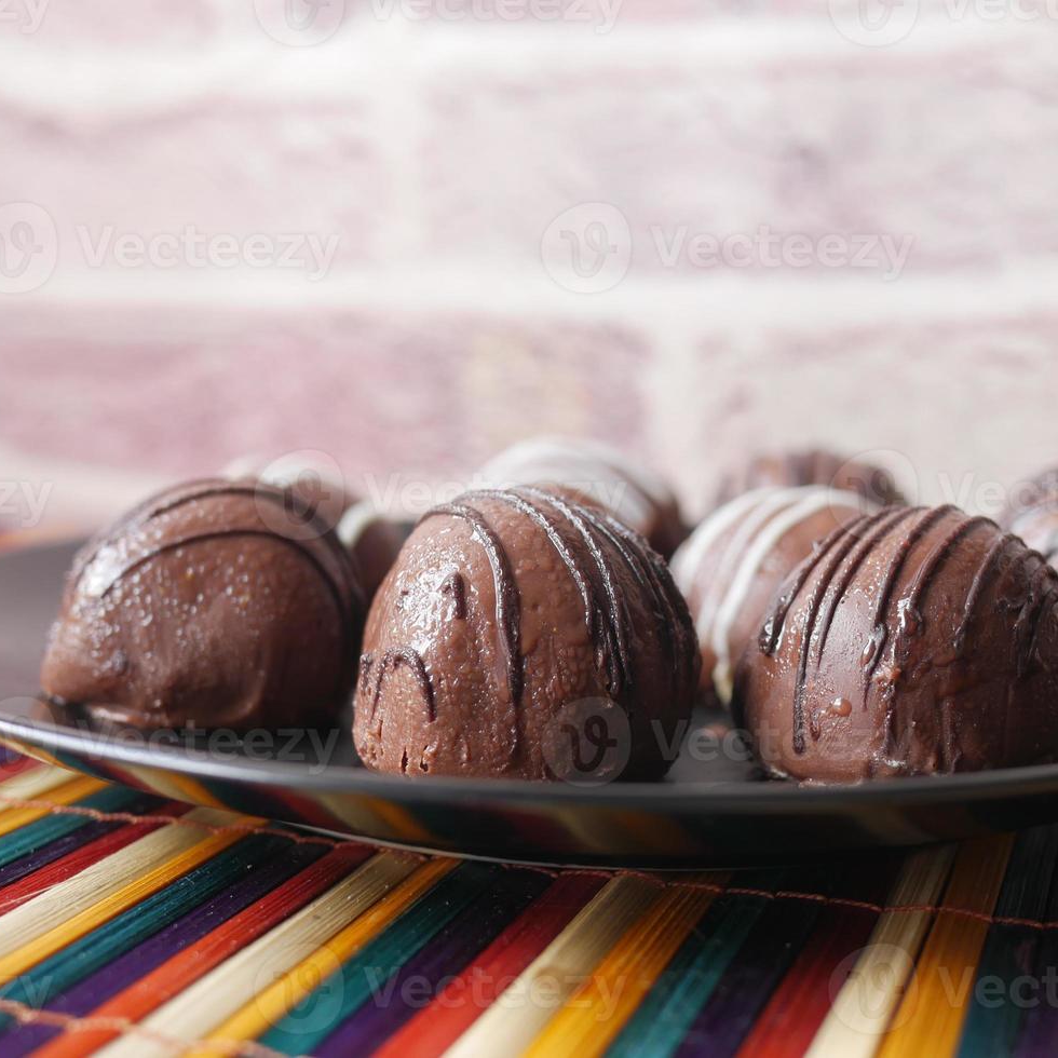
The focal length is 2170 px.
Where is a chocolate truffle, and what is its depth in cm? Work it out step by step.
Position in the image: (524, 646)
Endpoints: (363, 655), (695, 642)
Span in the image = sqrt((695 - 363)^2 + (655 - 642)^2) = 332 px
True span: about 3.9 cm
Depth = focal length * true span / span in the image = 2170 * 3.9 / 332 = 25.5 cm
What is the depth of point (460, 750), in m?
0.25
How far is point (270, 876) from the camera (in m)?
0.25
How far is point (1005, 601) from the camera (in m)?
0.26
